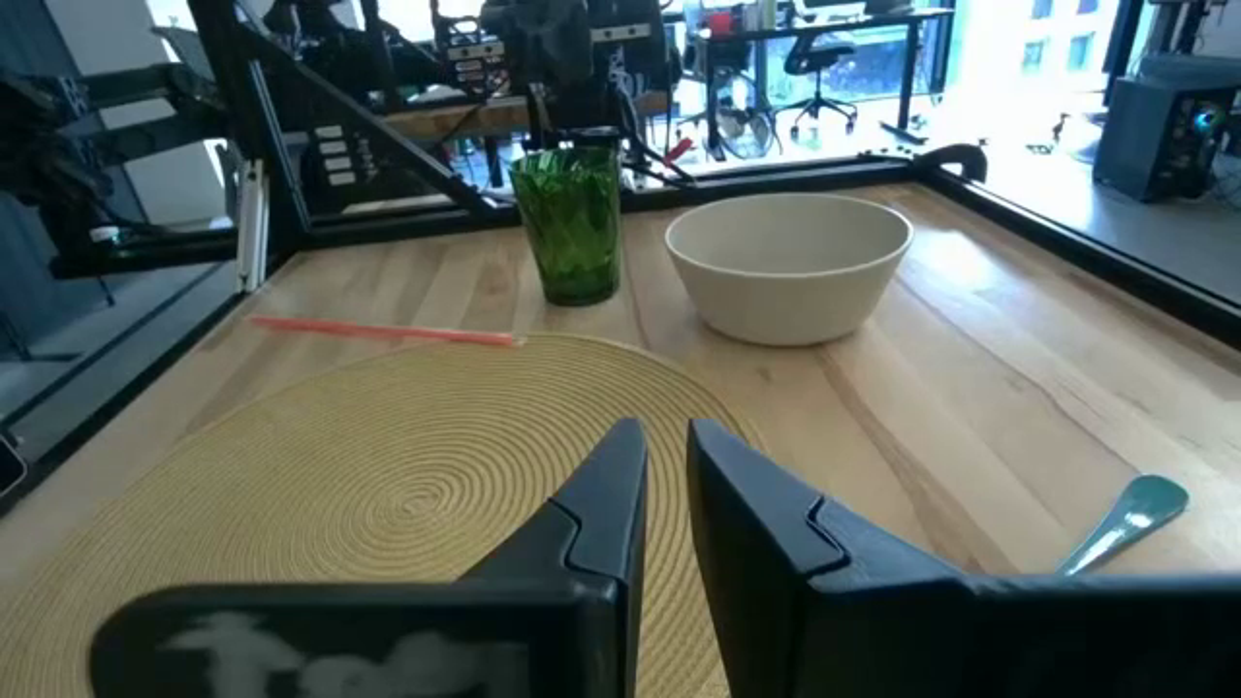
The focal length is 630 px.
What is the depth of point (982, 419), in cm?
34.2
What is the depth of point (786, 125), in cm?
382.0
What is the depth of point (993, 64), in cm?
385.1
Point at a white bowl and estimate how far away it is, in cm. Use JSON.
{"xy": [786, 258], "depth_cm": 51.3}
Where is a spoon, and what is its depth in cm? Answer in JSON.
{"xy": [1152, 501], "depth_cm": 28.0}
